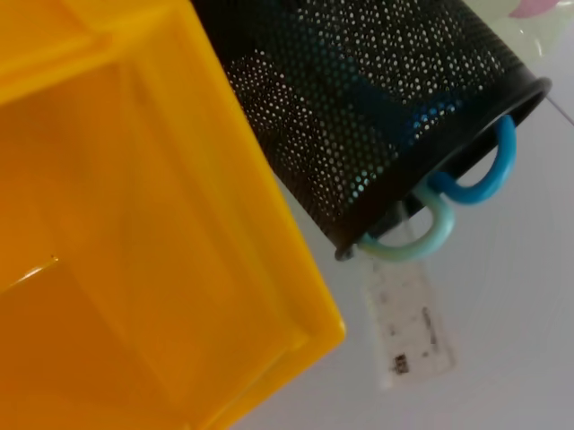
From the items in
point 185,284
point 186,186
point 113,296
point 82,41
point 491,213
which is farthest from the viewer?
point 491,213

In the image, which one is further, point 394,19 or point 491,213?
point 491,213

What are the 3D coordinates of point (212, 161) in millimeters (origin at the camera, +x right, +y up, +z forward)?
(-15, 10, 101)

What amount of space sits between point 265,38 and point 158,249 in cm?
6.6

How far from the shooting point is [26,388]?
0.24 m

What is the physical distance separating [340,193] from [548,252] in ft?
0.89

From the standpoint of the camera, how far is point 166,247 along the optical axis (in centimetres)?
13.9

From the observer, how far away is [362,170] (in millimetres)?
145

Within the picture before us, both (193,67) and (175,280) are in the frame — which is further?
(175,280)

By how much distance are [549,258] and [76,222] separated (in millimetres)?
302

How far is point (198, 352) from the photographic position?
171 mm

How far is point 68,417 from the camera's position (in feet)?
0.80

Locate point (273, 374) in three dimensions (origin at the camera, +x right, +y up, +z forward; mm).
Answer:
(-5, -40, 138)

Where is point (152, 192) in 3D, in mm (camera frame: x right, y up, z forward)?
(-32, 6, 125)

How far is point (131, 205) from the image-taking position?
0.463 feet

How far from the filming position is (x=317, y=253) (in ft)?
1.07

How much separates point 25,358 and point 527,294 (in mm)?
290

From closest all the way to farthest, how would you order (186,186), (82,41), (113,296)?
(82,41), (186,186), (113,296)

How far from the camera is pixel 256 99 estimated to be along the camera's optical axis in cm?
16.2

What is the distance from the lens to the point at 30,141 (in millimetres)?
183

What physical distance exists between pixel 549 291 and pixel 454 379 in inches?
3.79

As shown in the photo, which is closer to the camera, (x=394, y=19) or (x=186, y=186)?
(x=186, y=186)

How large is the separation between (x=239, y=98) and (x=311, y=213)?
0.137 feet
